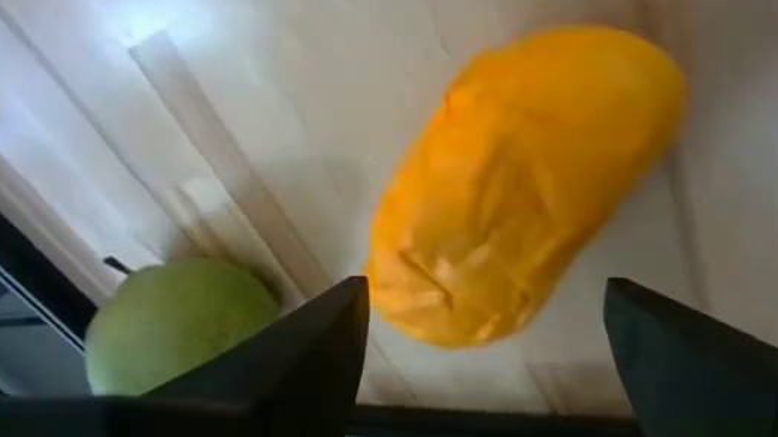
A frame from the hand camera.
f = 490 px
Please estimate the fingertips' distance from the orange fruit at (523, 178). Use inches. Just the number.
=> 1.2
